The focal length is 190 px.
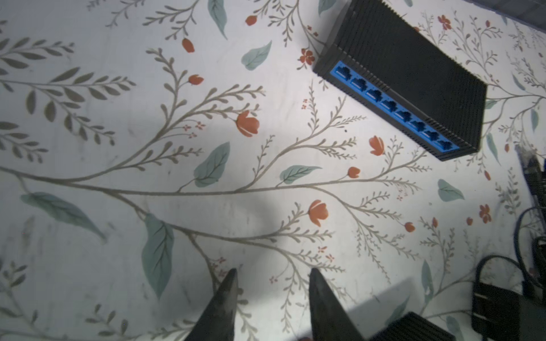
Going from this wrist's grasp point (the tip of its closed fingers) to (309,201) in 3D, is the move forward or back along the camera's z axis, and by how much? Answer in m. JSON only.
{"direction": "forward", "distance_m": 0.038}

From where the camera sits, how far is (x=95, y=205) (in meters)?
0.100

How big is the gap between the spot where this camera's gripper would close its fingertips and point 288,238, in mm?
33

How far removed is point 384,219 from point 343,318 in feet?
0.335

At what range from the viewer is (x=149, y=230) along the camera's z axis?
10.4cm

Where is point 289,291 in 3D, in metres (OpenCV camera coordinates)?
(0.010, 0.070, 0.118)

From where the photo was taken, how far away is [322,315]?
70mm

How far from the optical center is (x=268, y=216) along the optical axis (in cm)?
12.3

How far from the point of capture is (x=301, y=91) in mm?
146

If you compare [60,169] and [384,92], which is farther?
[384,92]

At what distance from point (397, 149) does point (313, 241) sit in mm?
104

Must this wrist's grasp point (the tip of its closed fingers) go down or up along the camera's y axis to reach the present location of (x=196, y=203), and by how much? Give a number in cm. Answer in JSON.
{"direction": "up", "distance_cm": 3.2}

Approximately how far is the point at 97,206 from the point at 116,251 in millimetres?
24

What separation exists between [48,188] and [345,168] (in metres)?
0.174

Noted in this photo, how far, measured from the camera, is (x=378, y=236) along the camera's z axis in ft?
0.467

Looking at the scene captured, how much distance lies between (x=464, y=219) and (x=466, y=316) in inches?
2.84

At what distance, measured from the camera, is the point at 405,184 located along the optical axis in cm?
15.8

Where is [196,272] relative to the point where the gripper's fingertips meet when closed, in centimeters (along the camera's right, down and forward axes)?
(-4.2, 0.2, 1.3)

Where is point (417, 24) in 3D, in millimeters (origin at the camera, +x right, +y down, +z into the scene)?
(151, -143, 200)

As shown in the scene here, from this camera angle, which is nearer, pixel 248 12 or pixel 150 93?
pixel 150 93

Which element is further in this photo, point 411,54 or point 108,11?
point 411,54

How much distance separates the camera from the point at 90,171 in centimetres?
10.2

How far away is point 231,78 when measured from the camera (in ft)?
0.434

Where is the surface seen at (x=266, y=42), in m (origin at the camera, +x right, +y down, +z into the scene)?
(-0.006, -0.091, 0.145)

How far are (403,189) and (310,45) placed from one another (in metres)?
0.133
